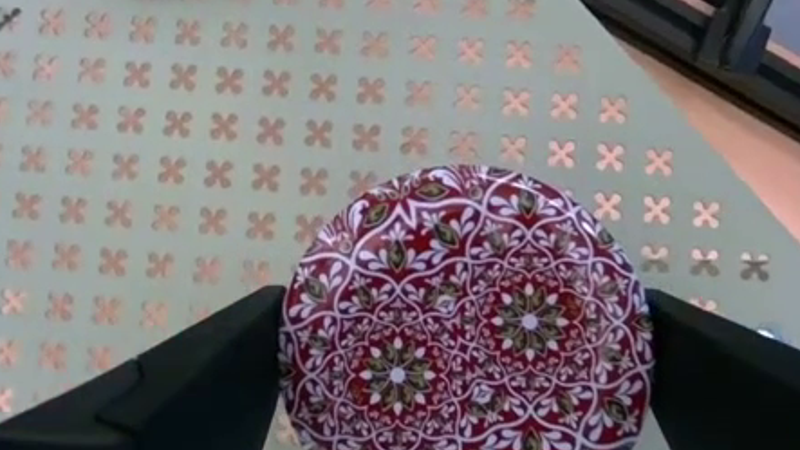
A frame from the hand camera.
Input: Can you tell me the distance from the gripper's fingers to the round red patterned tin at (465, 342) in millimeters?
Output: Around 19 mm, I'd say.
